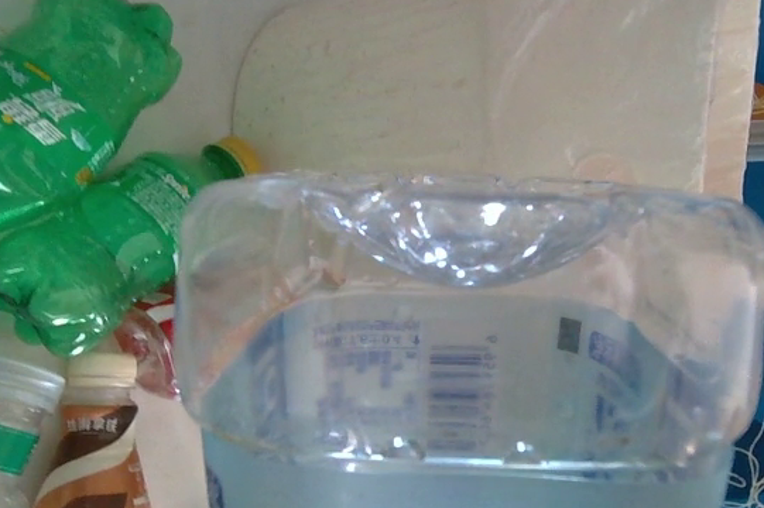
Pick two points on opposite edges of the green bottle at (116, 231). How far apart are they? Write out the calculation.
True size ≈ 15.0 cm
Endpoints: (15, 320), (225, 138)
Size in pixels = √((225 - 15)² + (320 - 138)²) = 278 px
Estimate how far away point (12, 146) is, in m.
0.225
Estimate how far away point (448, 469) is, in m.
0.050
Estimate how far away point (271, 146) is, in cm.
35.4
